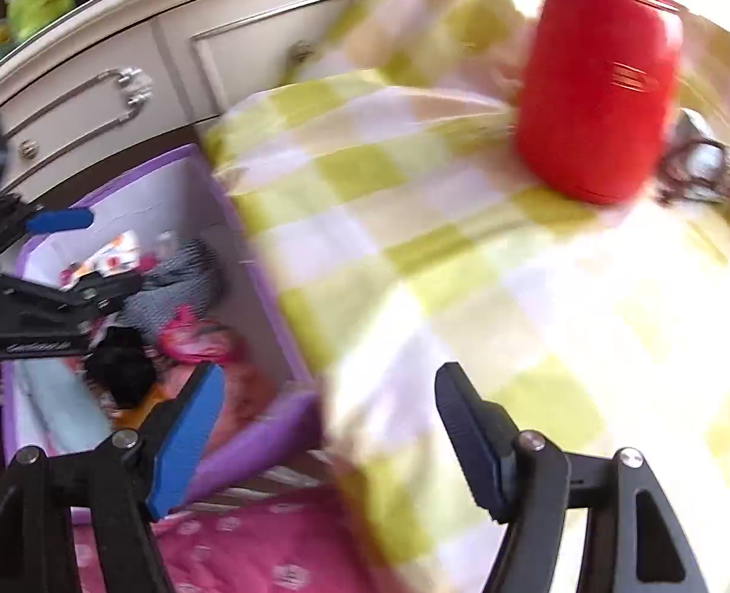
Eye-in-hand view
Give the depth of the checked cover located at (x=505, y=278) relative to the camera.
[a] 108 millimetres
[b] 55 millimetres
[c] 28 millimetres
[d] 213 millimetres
d

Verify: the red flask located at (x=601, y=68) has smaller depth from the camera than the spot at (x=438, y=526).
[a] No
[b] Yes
a

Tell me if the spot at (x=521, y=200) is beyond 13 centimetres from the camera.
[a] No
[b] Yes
b

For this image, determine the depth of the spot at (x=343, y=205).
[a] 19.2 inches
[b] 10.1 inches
b

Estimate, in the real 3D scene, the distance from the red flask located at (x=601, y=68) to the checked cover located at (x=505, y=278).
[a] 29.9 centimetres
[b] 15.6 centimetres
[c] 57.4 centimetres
b

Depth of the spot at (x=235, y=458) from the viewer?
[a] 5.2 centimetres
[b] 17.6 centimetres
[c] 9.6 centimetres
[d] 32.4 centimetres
b

